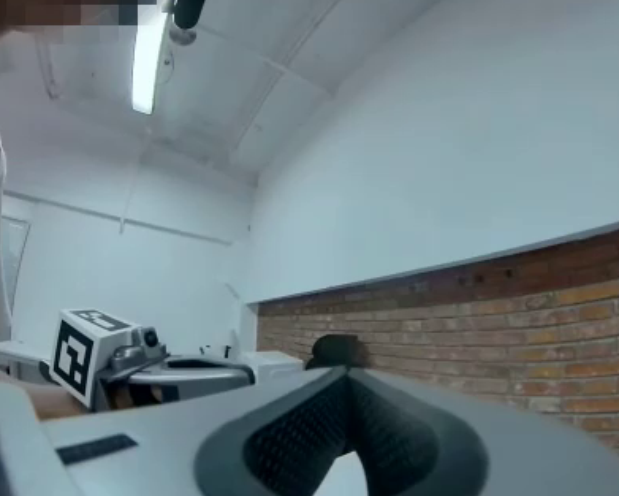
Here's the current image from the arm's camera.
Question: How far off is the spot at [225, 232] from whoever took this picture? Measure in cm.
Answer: 291.5 cm.

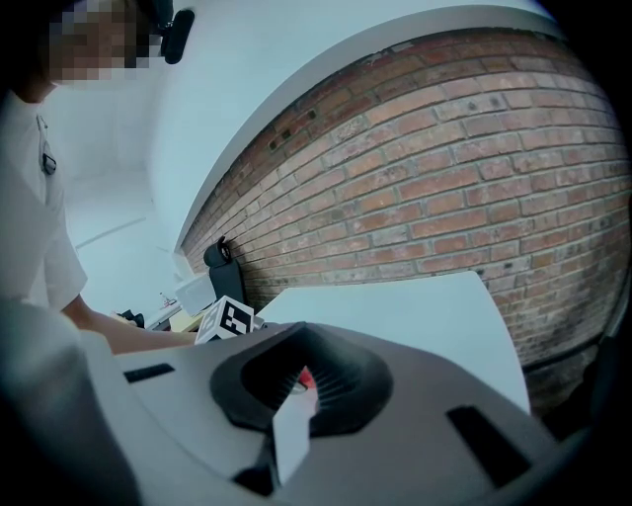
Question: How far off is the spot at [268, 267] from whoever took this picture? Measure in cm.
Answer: 80.8 cm.

